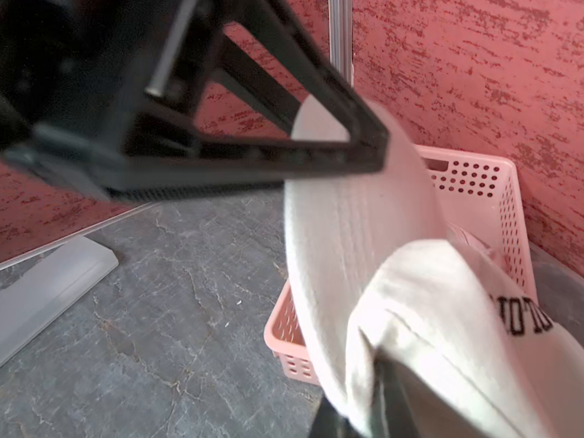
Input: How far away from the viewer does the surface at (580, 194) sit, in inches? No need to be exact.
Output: 17 in
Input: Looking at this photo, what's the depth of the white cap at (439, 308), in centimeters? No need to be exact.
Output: 9 cm
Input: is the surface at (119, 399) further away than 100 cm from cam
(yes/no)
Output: no
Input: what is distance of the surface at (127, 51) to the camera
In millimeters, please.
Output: 88 mm
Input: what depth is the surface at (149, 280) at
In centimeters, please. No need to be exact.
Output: 55 cm
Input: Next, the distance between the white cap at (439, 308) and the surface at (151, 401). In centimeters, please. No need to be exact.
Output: 41 cm
